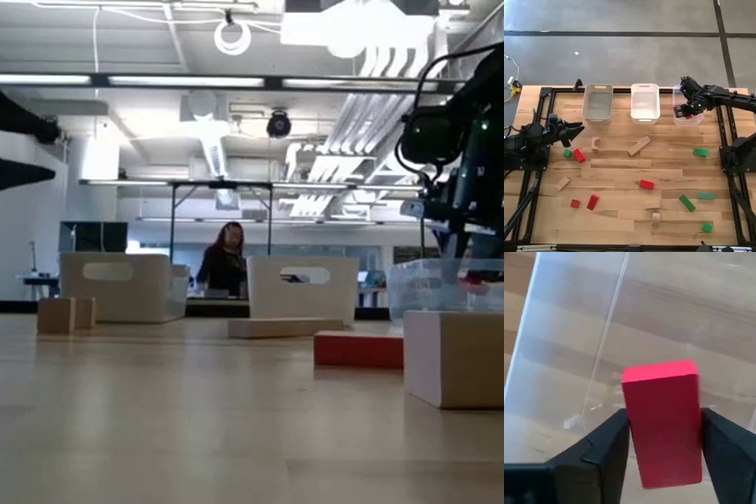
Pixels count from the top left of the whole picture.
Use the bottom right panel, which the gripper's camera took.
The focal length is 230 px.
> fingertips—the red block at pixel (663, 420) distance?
about 0.7 inches
